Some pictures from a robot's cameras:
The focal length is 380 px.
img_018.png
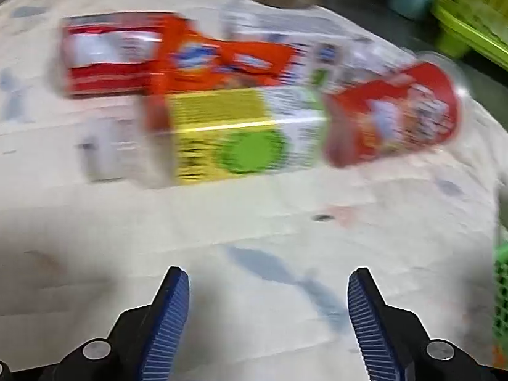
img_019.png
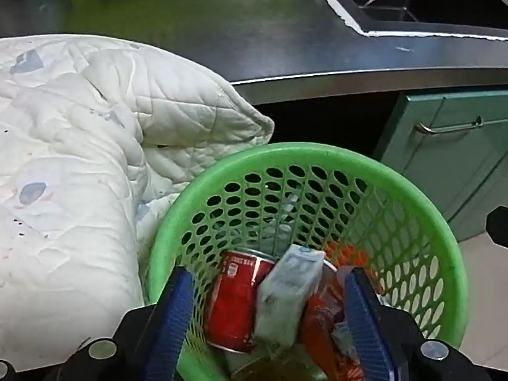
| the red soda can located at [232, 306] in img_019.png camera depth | 38.3 centimetres. |
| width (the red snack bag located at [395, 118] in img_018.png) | 6.4 centimetres. |
